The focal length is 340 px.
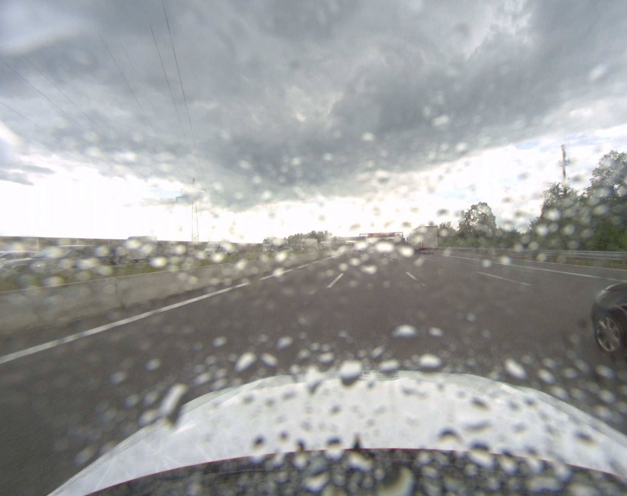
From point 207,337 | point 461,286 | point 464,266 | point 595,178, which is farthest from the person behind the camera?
point 595,178

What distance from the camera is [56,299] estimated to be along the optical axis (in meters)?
8.02

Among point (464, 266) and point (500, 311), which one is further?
point (464, 266)

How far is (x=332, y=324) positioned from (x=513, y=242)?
4747 cm

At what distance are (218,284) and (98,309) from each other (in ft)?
19.5

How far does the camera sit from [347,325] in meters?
6.37

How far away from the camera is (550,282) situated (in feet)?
37.5

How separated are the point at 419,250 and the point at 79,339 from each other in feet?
150

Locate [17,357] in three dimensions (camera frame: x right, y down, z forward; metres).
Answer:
(-4.16, 1.55, 5.65)

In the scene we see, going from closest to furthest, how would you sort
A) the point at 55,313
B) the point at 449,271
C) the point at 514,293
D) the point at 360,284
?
the point at 55,313 → the point at 514,293 → the point at 360,284 → the point at 449,271

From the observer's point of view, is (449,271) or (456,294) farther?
(449,271)

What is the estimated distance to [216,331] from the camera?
261 inches

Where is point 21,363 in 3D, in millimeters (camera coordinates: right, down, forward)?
(-3956, 1572, 5452)

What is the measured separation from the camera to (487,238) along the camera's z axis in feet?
242

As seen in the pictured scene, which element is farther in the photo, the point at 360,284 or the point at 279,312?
the point at 360,284

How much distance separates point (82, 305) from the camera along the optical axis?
8590 mm

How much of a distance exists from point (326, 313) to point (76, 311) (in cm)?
542

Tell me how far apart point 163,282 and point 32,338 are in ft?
15.1

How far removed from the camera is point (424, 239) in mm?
44808

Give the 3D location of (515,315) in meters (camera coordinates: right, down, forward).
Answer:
(4.16, 1.38, 6.45)

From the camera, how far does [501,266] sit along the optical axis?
63.7 feet

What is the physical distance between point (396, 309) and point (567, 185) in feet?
171

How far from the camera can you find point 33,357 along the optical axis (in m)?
5.72
